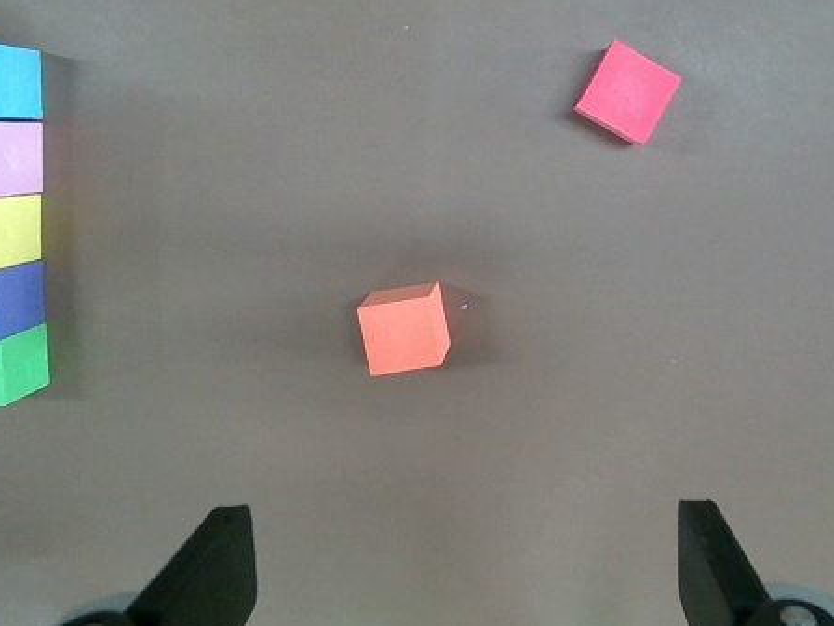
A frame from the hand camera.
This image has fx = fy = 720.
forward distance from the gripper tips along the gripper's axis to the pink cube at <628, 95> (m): 0.415
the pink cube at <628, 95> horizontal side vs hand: right
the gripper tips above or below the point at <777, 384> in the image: below
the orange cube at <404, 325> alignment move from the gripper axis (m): 0.075 to the left, then 0.049 down
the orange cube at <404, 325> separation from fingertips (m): 0.437
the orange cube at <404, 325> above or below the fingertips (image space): above
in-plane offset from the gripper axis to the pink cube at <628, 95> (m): 0.103 to the right, then 0.135 up
